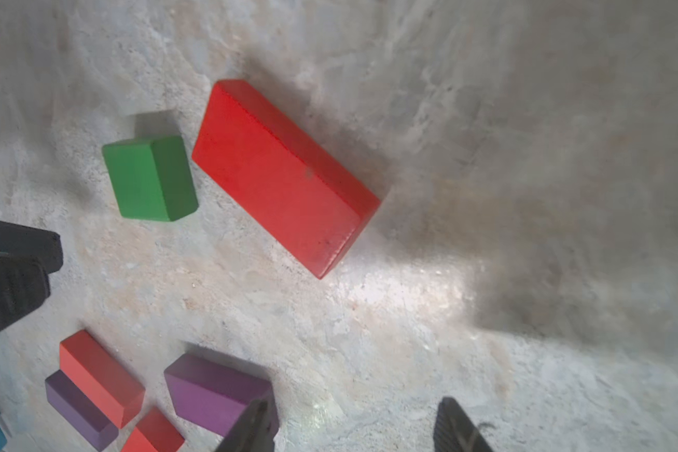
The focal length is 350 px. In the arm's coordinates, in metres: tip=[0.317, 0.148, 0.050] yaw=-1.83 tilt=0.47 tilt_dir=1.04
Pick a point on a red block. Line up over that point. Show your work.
Red block: pixel (260, 157)
Spot straight below the gripper: (400, 327)
Gap right in the image ≈ -0.042 m
Gap up in the image ≈ 0.057 m
Image right, in the arm's axes = (cos(yaw), sin(yaw)) = (cos(-1.83), sin(-1.83)) = (-0.256, -0.967)
Image up, in the arm's axes = (-sin(yaw), cos(yaw)) = (0.967, -0.256)
Move = gap right × image right + gap up × image up = -0.042 × (-0.256, -0.967) + 0.057 × (0.967, -0.256) = (0.066, 0.026) m
New position = tip + move = (0.317, 0.148) + (0.066, 0.026) = (0.383, 0.174) m
Distance to move = √(0.066² + 0.026²) = 0.071 m
Lined up before the move (within 0.02 m)? 0.071 ≥ 0.02, so no
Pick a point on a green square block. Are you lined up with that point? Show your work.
Green square block: pixel (146, 163)
Spot straight below the gripper: (400, 327)
Gap right in the image ≈ -0.097 m
Gap up in the image ≈ 0.050 m
Image right, in the arm's axes = (cos(yaw), sin(yaw)) = (cos(-1.83), sin(-1.83)) = (-0.256, -0.967)
Image up, in the arm's axes = (-sin(yaw), cos(yaw)) = (0.967, -0.256)
Move = gap right × image right + gap up × image up = -0.097 × (-0.256, -0.967) + 0.050 × (0.967, -0.256) = (0.073, 0.081) m
New position = tip + move = (0.317, 0.148) + (0.073, 0.081) = (0.390, 0.229) m
Distance to move = √(0.073² + 0.081²) = 0.109 m
Lined up (within 0.02 m)? 0.109 ≥ 0.02, so no
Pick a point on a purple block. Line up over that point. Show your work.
Purple block: pixel (67, 397)
Spot straight below the gripper: (400, 327)
Gap right in the image ≈ -0.250 m
Gap up in the image ≈ -0.134 m
Image right, in the arm's axes = (cos(yaw), sin(yaw)) = (cos(-1.83), sin(-1.83)) = (-0.256, -0.967)
Image up, in the arm's axes = (-sin(yaw), cos(yaw)) = (0.967, -0.256)
Move = gap right × image right + gap up × image up = -0.250 × (-0.256, -0.967) + (-0.134) × (0.967, -0.256) = (-0.066, 0.276) m
New position = tip + move = (0.317, 0.148) + (-0.066, 0.276) = (0.251, 0.424) m
Distance to move = √((-0.066)² + 0.276²) = 0.284 m
Lined up before the move (within 0.02 m)? 0.284 ≥ 0.02, so no
